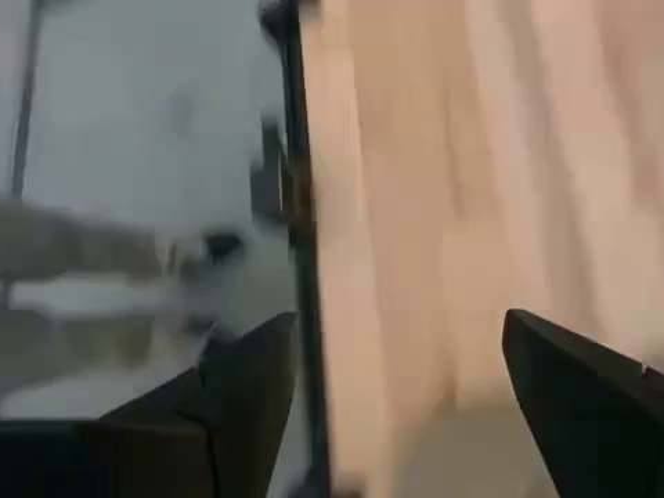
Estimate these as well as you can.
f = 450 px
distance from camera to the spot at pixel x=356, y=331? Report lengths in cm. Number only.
31.8
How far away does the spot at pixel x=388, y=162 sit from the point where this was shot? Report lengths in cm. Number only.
33.4
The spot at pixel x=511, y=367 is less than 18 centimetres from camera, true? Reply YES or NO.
YES
